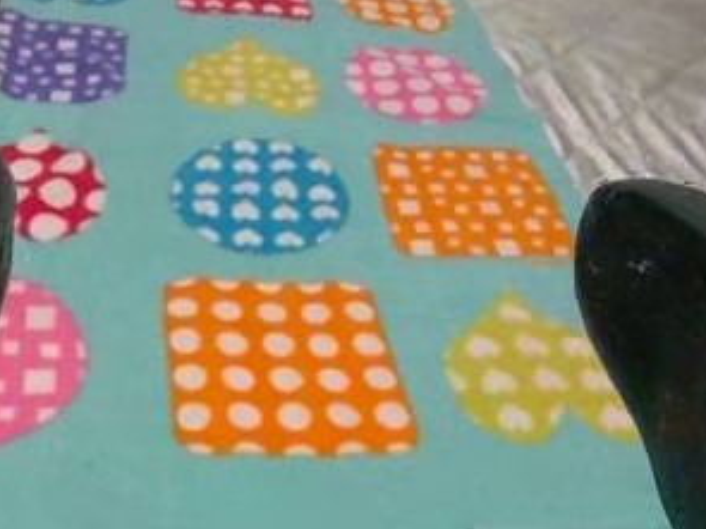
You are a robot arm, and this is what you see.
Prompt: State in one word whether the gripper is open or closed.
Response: Open

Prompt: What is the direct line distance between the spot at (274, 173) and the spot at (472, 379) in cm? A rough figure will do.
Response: ~23 cm

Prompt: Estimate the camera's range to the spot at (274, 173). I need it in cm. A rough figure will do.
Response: Somewhere near 74 cm.

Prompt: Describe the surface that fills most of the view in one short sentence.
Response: It is a turquoise cloth printed with colorful patterned shapes.

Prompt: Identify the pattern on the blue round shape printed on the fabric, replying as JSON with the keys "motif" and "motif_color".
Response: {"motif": "hearts", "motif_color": "white"}

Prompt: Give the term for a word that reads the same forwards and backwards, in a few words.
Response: A palindrome

